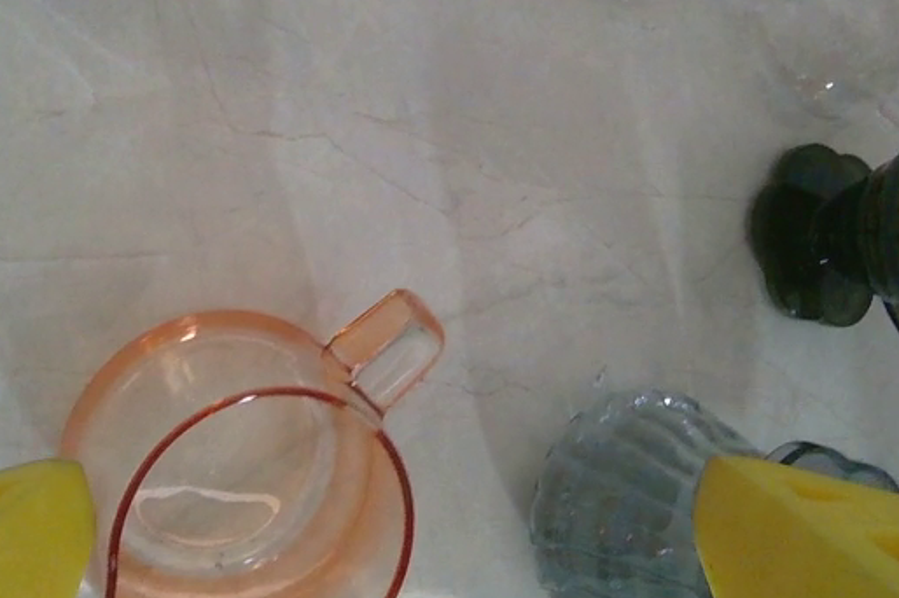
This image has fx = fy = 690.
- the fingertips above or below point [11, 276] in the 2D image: below
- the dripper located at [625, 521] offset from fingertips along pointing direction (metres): 0.106
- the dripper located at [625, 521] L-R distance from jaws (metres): right by 0.085
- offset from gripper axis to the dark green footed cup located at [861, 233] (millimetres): right by 213, down by 61
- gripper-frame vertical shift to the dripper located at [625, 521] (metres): down by 0.127
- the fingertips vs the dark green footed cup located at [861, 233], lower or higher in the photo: lower
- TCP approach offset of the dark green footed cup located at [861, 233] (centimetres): 20.6
